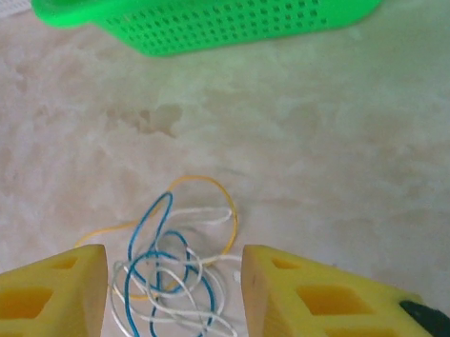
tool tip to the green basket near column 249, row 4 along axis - 15.3 centimeters
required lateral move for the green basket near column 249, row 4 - right
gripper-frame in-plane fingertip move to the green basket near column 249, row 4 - right by 4.4 centimeters, up by 4.0 centimeters
